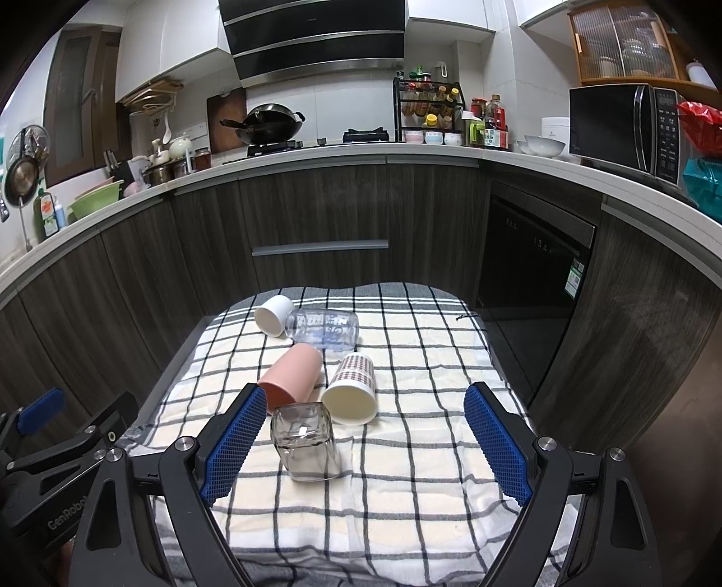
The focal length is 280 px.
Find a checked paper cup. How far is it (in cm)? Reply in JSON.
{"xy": [352, 389], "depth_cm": 32.5}
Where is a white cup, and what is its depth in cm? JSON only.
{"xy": [274, 314], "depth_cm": 49.0}
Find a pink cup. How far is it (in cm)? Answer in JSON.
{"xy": [293, 375], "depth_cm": 35.4}
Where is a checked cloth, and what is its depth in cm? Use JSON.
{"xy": [406, 474], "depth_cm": 28.5}
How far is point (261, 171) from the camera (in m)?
0.920
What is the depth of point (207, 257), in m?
1.124
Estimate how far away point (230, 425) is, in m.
0.080
